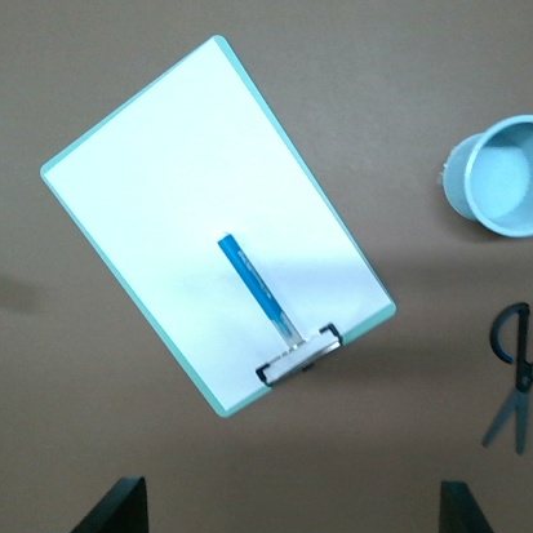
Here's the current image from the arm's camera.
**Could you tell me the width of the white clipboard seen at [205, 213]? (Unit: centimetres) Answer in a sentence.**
The white clipboard seen at [205, 213] measures 30.6 centimetres across.

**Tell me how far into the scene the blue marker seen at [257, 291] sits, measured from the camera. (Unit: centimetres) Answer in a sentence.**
In camera coordinates, the blue marker seen at [257, 291] has a depth of 49.0 centimetres.

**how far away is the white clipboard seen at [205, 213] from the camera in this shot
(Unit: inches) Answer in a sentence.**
From the viewpoint of this photo, the white clipboard seen at [205, 213] is 19.2 inches away.

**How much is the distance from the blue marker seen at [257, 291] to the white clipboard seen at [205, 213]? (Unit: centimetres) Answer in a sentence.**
A string stretched from the blue marker seen at [257, 291] to the white clipboard seen at [205, 213] would measure 9.1 centimetres.

